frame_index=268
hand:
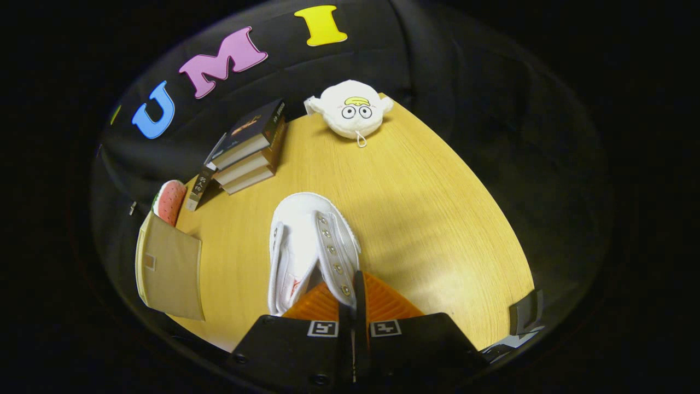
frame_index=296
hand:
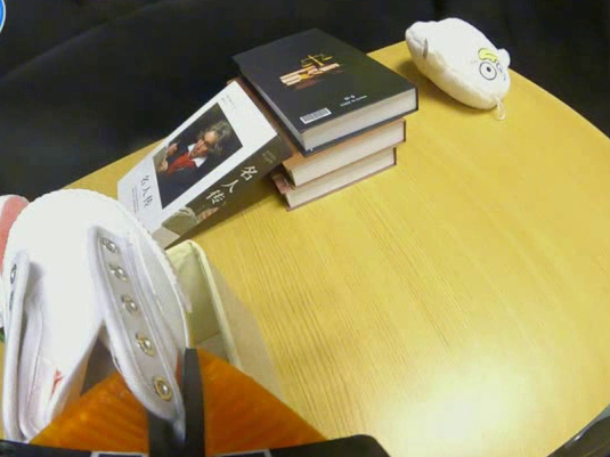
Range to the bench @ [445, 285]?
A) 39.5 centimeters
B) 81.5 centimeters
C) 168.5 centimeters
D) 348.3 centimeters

A)

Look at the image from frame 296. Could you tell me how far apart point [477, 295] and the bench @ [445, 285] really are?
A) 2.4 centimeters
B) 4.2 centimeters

B)

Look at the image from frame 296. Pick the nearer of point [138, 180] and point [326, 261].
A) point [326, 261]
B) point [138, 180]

A)

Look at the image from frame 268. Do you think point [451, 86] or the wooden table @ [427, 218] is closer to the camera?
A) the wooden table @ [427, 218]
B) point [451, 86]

A)

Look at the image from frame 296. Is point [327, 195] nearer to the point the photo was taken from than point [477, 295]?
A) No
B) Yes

A)

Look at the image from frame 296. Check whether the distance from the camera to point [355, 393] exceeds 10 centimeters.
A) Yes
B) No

A)

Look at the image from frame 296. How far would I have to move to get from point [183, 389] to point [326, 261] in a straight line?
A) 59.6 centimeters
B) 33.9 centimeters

B)

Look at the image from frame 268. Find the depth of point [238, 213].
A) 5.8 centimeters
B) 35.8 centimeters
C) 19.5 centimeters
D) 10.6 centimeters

B)

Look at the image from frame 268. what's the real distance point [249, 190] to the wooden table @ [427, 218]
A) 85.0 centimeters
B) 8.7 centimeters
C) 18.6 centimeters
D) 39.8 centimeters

D)

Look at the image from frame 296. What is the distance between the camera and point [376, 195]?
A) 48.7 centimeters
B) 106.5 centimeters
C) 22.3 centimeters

A)

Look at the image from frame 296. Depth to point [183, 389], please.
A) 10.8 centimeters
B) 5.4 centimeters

A)

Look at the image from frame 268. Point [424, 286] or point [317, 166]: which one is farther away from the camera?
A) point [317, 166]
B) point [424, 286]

A)

